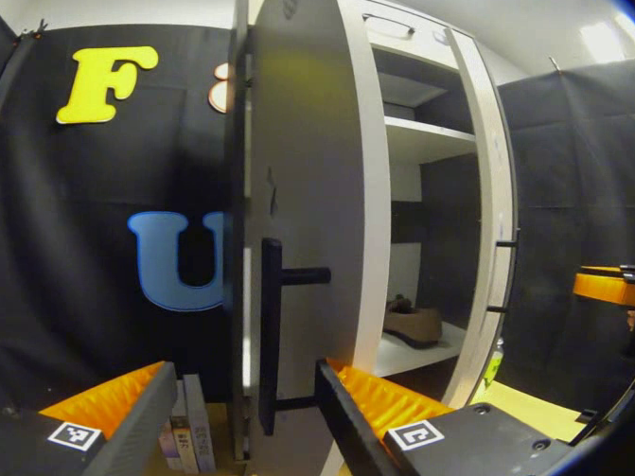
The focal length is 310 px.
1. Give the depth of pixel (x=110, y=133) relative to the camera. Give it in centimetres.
67.3 centimetres.
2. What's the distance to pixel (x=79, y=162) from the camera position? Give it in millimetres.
628 millimetres.
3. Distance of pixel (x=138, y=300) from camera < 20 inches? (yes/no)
No.
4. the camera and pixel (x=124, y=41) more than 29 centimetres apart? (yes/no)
Yes.
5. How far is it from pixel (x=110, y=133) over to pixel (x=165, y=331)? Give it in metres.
0.717 metres.
